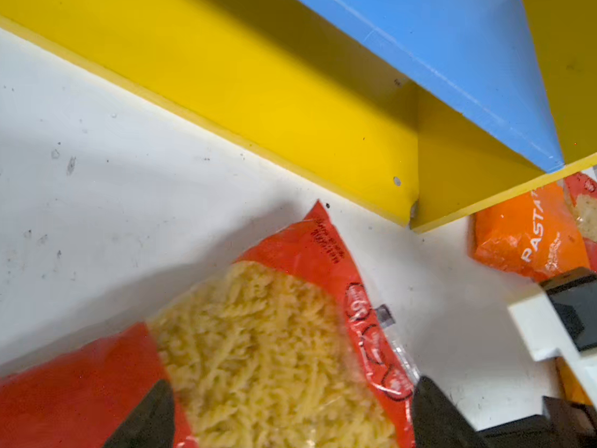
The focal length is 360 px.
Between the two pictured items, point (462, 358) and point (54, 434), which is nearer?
point (54, 434)

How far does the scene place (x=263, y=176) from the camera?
0.295 m

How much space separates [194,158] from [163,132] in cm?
2.8

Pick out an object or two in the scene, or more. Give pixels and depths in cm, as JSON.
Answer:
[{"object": "bag", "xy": [252, 374], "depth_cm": 19.7}]

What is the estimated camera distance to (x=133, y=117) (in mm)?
250

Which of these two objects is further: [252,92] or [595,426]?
[252,92]

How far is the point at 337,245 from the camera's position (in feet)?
0.836

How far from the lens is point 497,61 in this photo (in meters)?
0.252

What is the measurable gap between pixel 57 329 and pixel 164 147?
0.124m

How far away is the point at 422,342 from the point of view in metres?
0.333

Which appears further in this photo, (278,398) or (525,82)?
(525,82)

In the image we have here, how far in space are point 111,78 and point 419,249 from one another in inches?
11.96

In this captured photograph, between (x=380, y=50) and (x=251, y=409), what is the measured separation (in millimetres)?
189

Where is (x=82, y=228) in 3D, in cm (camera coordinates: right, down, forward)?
(-13.0, 0.2, 21.5)

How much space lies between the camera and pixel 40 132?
0.710 ft

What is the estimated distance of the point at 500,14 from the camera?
288 millimetres

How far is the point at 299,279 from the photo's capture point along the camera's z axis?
23.2cm

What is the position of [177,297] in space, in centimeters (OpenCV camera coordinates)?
(-7.7, 4.2, 23.3)
